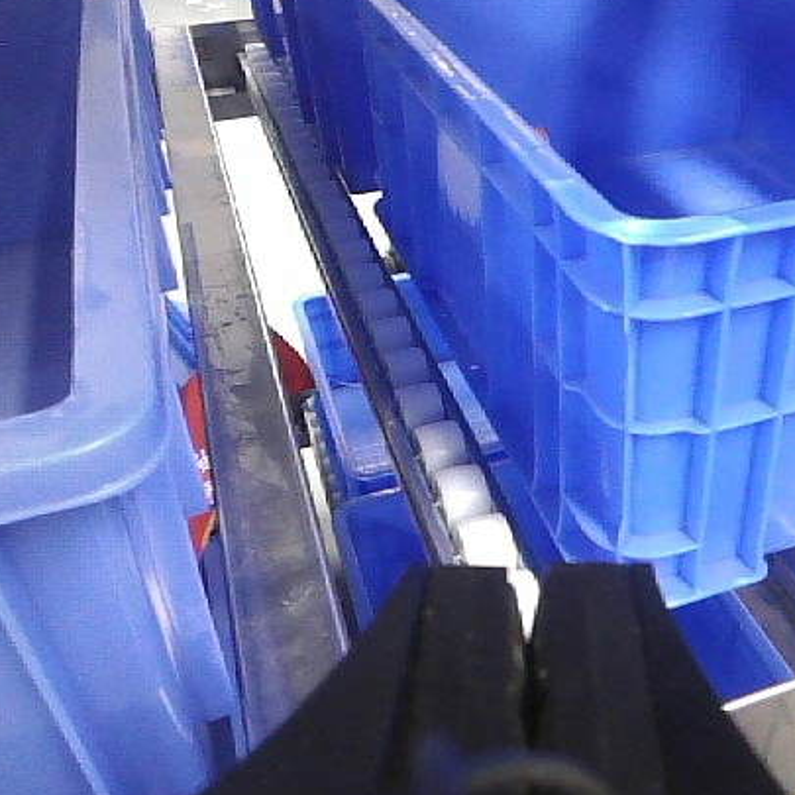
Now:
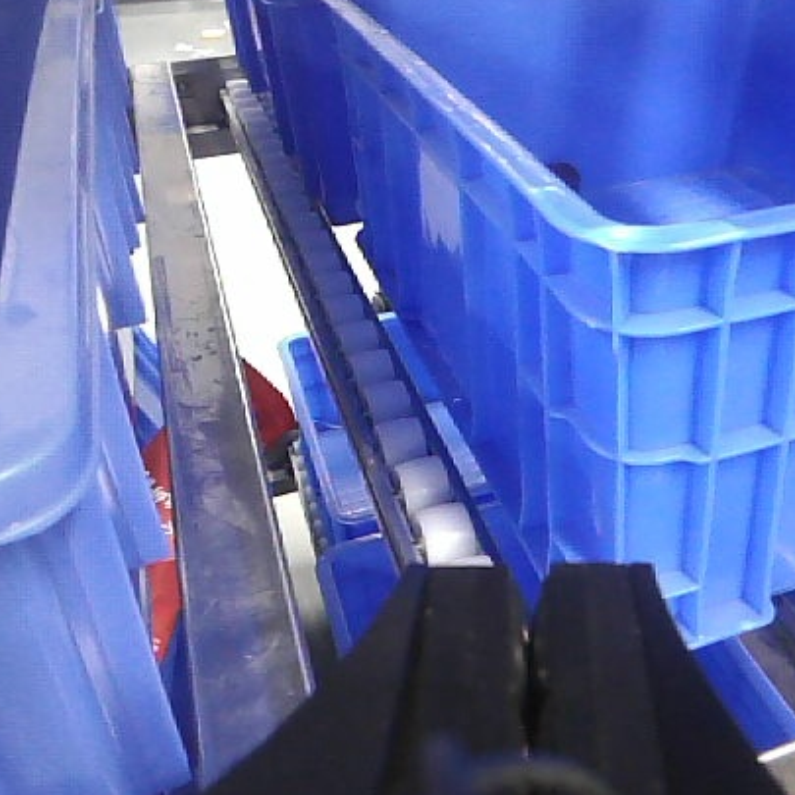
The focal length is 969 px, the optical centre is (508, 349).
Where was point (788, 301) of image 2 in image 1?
[785, 288]
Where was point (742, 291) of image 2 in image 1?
[743, 279]
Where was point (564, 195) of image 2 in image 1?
[580, 187]
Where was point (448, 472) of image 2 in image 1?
[464, 435]
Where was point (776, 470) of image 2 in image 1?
[771, 441]
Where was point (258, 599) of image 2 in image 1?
[292, 550]
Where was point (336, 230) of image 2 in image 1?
[355, 199]
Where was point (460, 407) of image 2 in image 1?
[476, 374]
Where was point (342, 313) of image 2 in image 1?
[362, 280]
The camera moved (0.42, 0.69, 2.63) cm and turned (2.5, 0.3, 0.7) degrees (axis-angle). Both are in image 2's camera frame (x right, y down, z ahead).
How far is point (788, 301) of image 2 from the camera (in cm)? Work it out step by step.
Match in image 1: (785, 288)
Lens distortion: small
With the camera's turn undone = (785, 288) rotated by (-2.5, -0.3, -0.7) degrees = (779, 327)
Parallax in y = 327 − 301 = 26 px
Pixels from centre = 327 − 349 = -22 px
Depth = (focal length × move down − pixels from centre × move ahead) ÷ parallax = (969 × 0.69 − (-22) × 2.63) ÷ 26 = (668.61 − (-57.86)) ÷ 26 = 726.47 ÷ 26 = 27.9 cm
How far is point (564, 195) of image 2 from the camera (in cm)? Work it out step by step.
Match in image 1: (580, 187)
Lens distortion: small
With the camera's turn undone = (580, 187) rotated by (-2.5, -0.3, -0.7) degrees = (573, 229)
Parallax in y = 229 − 195 = 34 px
Pixels from centre = 229 − 349 = -120 px
Depth = (focal length × move down − pixels from centre × move ahead) ÷ parallax = (969 × 0.69 − (-120) × 2.63) ÷ 34 = (668.61 − (-315.6)) ÷ 34 = 984.21 ÷ 34 = 28.9 cm
